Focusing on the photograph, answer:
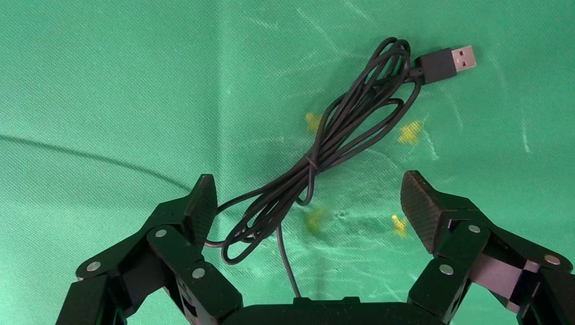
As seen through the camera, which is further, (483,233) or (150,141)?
(150,141)

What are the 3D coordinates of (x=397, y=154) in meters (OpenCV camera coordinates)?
(0.062, -0.007, 0.170)

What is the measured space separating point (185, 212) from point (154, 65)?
0.296 ft

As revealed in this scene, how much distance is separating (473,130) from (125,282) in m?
0.18

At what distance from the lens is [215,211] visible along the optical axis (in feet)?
0.46

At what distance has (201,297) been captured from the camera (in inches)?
2.89

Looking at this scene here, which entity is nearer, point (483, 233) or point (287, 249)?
point (483, 233)

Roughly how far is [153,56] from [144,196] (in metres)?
0.08

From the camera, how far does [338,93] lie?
0.532 ft

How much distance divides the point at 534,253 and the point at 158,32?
18.5 centimetres

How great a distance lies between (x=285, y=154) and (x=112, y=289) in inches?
4.18

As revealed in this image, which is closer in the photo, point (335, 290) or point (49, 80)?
point (49, 80)

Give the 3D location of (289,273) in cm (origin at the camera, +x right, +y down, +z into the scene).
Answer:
(0.0, 6.6, 18.2)

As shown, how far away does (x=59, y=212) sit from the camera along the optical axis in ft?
0.57

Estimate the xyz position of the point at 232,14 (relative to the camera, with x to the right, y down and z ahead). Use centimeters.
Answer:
(-2.9, -7.8, 15.2)

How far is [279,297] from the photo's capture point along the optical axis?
0.626 feet

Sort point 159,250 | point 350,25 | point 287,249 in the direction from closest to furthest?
point 159,250 < point 350,25 < point 287,249

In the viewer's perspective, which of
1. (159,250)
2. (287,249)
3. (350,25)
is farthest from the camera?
(287,249)

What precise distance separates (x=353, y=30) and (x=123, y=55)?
12.2 centimetres

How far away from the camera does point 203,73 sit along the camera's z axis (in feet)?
0.52

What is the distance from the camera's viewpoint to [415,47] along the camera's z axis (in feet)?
0.52

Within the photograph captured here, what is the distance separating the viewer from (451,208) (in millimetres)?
112

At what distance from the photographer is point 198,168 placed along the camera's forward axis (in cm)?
17.0
